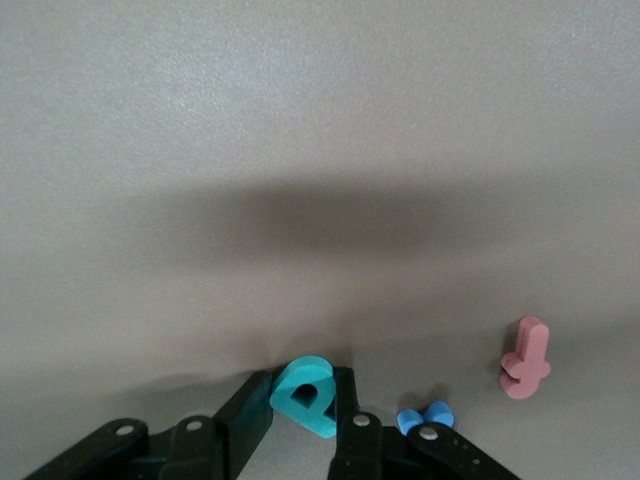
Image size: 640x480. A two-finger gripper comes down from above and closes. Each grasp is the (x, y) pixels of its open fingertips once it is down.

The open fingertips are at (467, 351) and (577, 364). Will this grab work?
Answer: Yes

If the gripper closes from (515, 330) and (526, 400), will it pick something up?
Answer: No

